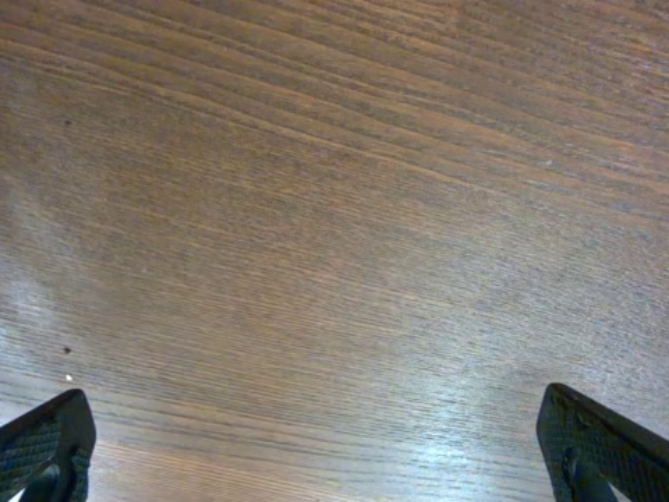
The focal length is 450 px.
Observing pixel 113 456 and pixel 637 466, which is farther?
pixel 113 456

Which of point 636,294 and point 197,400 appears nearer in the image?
point 636,294

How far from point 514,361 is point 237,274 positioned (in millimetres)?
135

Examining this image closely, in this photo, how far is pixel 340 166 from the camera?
7.07 inches

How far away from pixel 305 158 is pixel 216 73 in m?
0.04

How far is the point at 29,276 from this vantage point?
7.72 inches

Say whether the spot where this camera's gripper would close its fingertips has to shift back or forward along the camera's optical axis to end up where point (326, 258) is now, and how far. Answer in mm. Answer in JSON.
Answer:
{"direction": "forward", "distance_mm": 99}

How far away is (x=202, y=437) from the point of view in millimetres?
230

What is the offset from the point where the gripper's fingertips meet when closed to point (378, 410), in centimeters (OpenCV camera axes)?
(2.6, 4.5, 12.9)

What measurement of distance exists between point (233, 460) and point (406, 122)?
7.48 inches

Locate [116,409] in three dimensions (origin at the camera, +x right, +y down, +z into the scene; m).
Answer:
(-0.110, 0.080, 0.223)

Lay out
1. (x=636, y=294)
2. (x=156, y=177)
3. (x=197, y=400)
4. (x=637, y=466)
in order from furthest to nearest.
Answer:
(x=197, y=400) → (x=636, y=294) → (x=156, y=177) → (x=637, y=466)

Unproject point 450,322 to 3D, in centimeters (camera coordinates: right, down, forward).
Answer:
(5.2, 3.2, 20.6)

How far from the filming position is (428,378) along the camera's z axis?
21.7 cm

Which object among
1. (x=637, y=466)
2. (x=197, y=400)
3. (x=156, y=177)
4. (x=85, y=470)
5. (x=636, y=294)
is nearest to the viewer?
(x=637, y=466)

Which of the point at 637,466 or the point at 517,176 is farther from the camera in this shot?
the point at 517,176

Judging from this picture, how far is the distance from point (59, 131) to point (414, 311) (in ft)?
0.54

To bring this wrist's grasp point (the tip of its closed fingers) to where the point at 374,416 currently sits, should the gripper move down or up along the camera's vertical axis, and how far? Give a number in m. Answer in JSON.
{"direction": "down", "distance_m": 0.048}

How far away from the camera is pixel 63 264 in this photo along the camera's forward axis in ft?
0.64

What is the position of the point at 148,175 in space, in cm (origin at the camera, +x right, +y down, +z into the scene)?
(-7.5, -3.1, 18.0)

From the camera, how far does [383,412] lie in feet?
0.74

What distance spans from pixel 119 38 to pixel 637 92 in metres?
0.19

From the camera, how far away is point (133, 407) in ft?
0.73

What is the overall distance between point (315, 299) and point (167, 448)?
11.9cm

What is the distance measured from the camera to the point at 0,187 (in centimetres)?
18.1

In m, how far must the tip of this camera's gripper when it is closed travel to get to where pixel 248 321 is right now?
0.12

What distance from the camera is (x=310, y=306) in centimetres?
20.2
